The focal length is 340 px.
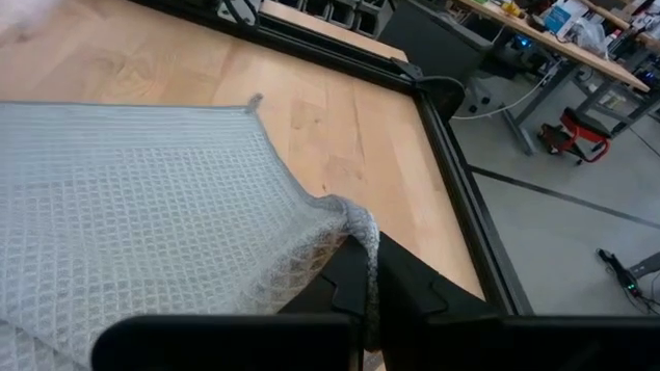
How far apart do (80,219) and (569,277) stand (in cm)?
226.0

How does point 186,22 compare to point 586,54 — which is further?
point 586,54

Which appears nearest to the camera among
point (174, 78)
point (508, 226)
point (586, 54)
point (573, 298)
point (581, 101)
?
point (174, 78)

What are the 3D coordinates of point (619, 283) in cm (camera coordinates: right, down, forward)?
(174.4, 58.7, 198.8)

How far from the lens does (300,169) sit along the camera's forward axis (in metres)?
0.356

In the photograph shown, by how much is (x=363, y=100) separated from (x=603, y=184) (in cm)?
331.7

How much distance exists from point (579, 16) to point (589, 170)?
139.7cm

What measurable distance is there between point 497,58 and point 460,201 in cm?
267.3

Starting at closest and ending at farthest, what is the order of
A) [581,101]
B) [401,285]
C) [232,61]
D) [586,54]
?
[401,285]
[232,61]
[586,54]
[581,101]

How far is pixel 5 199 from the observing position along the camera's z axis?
0.206 meters

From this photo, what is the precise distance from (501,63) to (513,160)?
0.782 m

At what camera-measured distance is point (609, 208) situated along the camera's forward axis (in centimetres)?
260.3

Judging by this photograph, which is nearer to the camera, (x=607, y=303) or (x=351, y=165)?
(x=351, y=165)

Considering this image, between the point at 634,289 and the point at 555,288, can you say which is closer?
the point at 555,288

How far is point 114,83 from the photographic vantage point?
1.114 ft

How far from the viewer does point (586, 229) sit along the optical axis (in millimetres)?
2267

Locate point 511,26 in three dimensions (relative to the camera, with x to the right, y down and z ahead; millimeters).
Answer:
(1085, -948, 1993)

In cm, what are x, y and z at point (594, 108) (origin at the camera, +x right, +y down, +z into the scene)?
(237.0, -69.1, 298.6)

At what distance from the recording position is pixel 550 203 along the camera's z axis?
7.606 ft

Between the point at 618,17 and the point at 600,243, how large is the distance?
6.416 feet

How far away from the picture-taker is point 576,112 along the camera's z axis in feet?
9.432

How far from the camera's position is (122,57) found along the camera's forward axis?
1.214 feet

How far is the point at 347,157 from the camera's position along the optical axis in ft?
1.310
